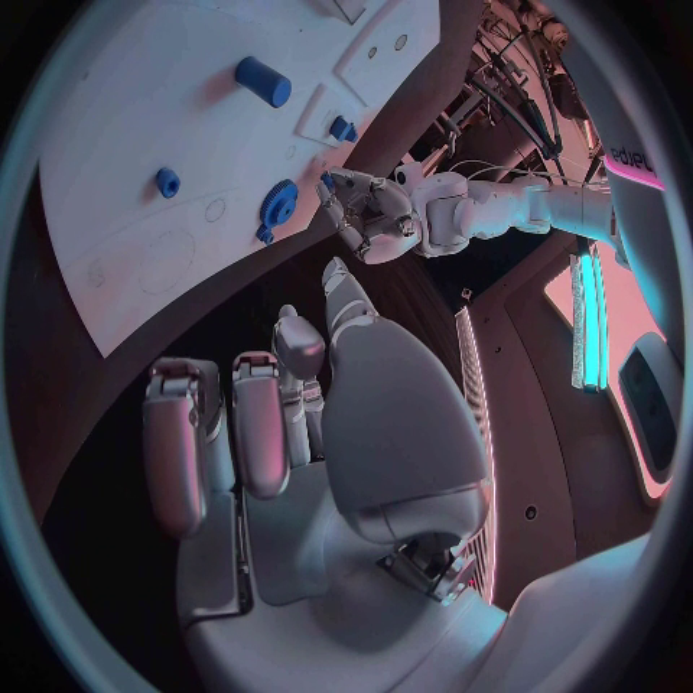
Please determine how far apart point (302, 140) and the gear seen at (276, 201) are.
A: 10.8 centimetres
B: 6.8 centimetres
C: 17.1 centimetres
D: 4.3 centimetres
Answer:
B
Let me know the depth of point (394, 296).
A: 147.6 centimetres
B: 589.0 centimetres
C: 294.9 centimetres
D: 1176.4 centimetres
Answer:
A
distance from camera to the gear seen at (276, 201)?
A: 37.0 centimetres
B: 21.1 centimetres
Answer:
B
